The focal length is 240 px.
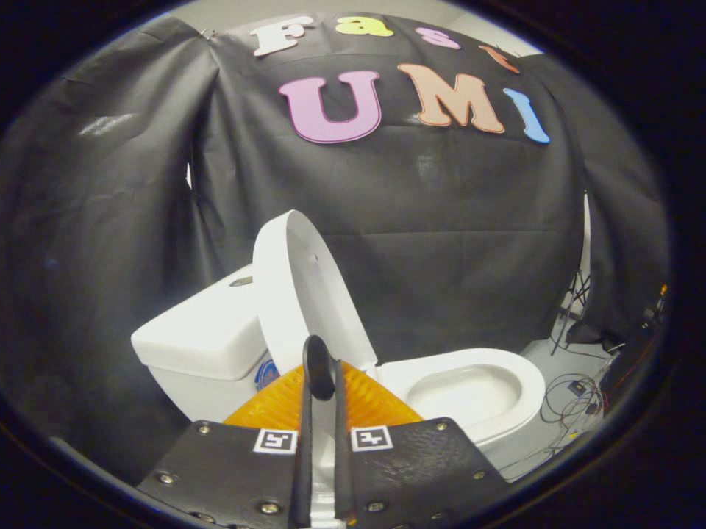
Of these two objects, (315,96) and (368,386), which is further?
(315,96)

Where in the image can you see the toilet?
(472,390)

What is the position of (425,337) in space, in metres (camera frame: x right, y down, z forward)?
(0.263, 0.293, 0.796)

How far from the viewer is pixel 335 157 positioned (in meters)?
0.671

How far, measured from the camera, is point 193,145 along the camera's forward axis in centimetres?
54.9

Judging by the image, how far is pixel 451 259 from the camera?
28.76 inches

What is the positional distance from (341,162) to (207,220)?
452 millimetres

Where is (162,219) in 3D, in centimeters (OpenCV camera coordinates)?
(-47.5, -14.1, 46.3)

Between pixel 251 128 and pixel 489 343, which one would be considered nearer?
pixel 251 128

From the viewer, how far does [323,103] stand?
0.616 metres

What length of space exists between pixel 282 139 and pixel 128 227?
0.547m

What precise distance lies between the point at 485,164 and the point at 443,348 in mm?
756

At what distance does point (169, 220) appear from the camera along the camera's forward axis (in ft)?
1.585

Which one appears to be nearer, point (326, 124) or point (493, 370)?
point (493, 370)

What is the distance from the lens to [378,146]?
0.660 metres

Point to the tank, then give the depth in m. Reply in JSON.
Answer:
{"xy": [201, 342], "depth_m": 0.126}

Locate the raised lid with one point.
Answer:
(303,294)

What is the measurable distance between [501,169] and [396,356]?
857 mm

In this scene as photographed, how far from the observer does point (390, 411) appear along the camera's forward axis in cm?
8.4

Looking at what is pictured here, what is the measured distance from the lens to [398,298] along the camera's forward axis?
0.765 meters
